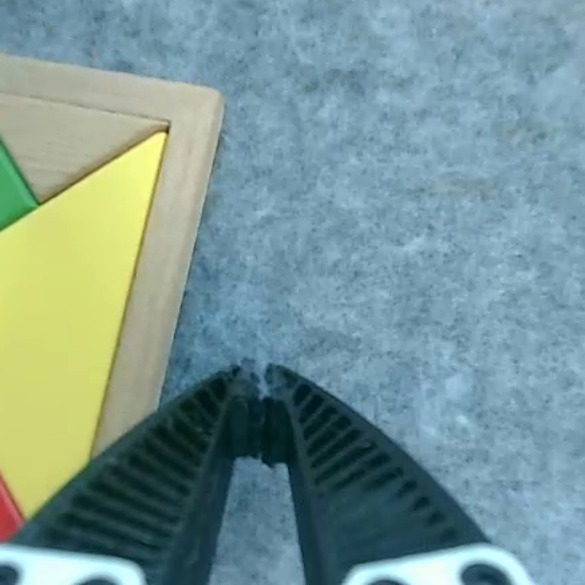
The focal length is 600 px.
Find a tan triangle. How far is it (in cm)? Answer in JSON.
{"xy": [58, 142], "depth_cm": 13.9}
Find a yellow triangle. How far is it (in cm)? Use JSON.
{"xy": [19, 320], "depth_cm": 13.1}
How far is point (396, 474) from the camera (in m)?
0.092
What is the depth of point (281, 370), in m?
0.123
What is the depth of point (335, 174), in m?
0.146
